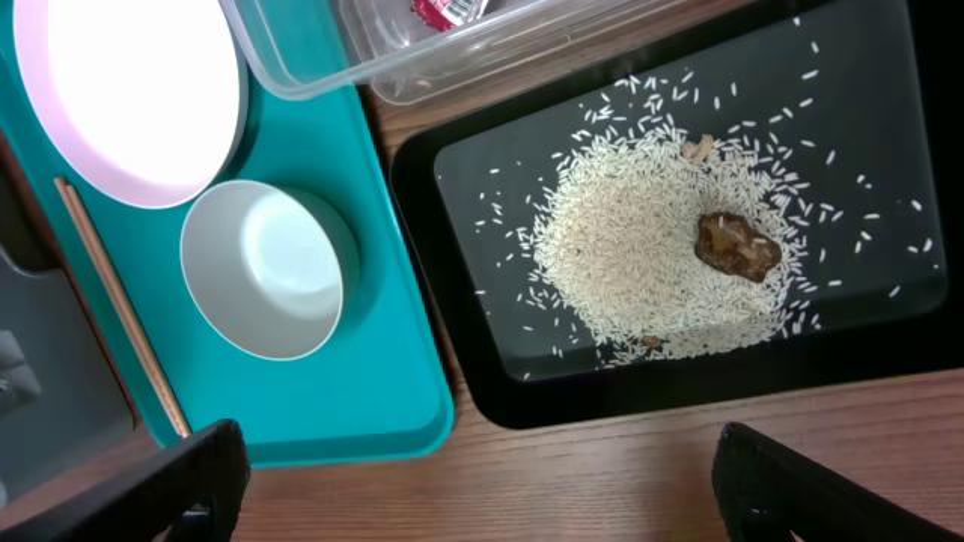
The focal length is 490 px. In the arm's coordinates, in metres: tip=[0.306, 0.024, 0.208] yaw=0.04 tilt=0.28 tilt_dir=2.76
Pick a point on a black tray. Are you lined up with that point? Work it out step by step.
Black tray: pixel (859, 351)
Spot straight below the gripper: (572, 219)
Error right in the picture: about 0.157 m
Error up in the picture: about -0.058 m
Picture right, in the arm's axes = (cos(yaw), sin(yaw)) = (cos(0.04), sin(0.04)) = (0.999, 0.040)
Picture up, in the arm's axes = (-sin(yaw), cos(yaw)) = (-0.040, 0.999)
Move = error right * picture right + error up * picture up = 0.157 * (0.999, 0.040) + (-0.058) * (-0.040, 0.999) = (0.159, -0.052) m
New position = tip + move = (0.306, 0.024) + (0.159, -0.052) = (0.465, -0.028) m
Length of the move = sqrt(0.159^2 + (-0.052)^2) = 0.167 m
Lined up (within 0.02 m)? 0.167 >= 0.02, so no
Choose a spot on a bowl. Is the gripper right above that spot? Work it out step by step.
Bowl: pixel (268, 249)
Spot straight below the gripper: (572, 219)
Error right in the picture: about -0.214 m
Error up in the picture: about -0.032 m
Picture right, in the arm's axes = (cos(yaw), sin(yaw)) = (cos(0.04), sin(0.04)) = (0.999, 0.040)
Picture up, in the arm's axes = (-sin(yaw), cos(yaw)) = (-0.040, 0.999)
Move = error right * picture right + error up * picture up = -0.214 * (0.999, 0.040) + (-0.032) * (-0.040, 0.999) = (-0.213, -0.041) m
New position = tip + move = (0.306, 0.024) + (-0.213, -0.041) = (0.093, -0.017) m
Length of the move = sqrt((-0.213)^2 + (-0.041)^2) = 0.217 m
Lined up (within 0.02 m)? 0.217 >= 0.02, so no
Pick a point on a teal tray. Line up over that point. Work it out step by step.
Teal tray: pixel (353, 404)
Spot straight below the gripper: (572, 219)
Error right in the picture: about -0.160 m
Error up in the picture: about -0.157 m
Picture right, in the arm's axes = (cos(yaw), sin(yaw)) = (cos(0.04), sin(0.04)) = (0.999, 0.040)
Picture up, in the arm's axes = (-sin(yaw), cos(yaw)) = (-0.040, 0.999)
Move = error right * picture right + error up * picture up = -0.160 * (0.999, 0.040) + (-0.157) * (-0.040, 0.999) = (-0.154, -0.163) m
New position = tip + move = (0.306, 0.024) + (-0.154, -0.163) = (0.152, -0.139) m
Length of the move = sqrt((-0.154)^2 + (-0.163)^2) = 0.224 m
Lined up to begin with (within 0.02 m)? 0.224 >= 0.02, so no
